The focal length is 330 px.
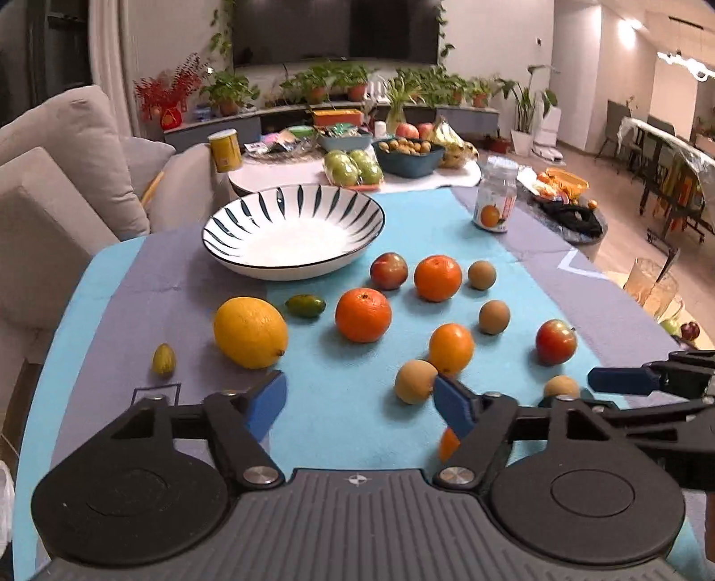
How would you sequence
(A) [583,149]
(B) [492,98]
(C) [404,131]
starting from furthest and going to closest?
1. (A) [583,149]
2. (B) [492,98]
3. (C) [404,131]

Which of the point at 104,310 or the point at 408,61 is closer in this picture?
the point at 104,310

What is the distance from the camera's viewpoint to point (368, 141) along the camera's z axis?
3.240 feet

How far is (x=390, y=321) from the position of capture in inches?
9.47

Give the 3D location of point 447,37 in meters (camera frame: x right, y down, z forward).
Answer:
(0.777, -2.274, 2.168)

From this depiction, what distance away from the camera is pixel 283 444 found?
7.05 inches

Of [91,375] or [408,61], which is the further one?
[408,61]

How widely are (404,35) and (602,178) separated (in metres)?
2.465

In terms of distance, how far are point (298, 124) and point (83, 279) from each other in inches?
88.04

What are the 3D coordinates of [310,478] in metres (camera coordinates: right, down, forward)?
(-0.009, 0.035, 0.059)

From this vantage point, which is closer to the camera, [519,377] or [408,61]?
[519,377]

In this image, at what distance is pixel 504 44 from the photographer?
7.593 feet

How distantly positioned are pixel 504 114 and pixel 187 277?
3.428 metres

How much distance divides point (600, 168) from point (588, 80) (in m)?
1.209

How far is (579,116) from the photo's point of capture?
3.095 meters

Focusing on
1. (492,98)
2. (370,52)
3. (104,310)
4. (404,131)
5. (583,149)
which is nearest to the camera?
(104,310)

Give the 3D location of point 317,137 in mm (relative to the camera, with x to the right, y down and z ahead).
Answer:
(-131, -538, 1020)

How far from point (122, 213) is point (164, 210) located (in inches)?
5.53

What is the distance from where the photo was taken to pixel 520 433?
0.269 feet

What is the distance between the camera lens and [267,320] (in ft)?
0.683

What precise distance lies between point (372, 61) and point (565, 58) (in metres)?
2.614

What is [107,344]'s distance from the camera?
231 mm

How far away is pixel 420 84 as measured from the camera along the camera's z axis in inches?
89.21
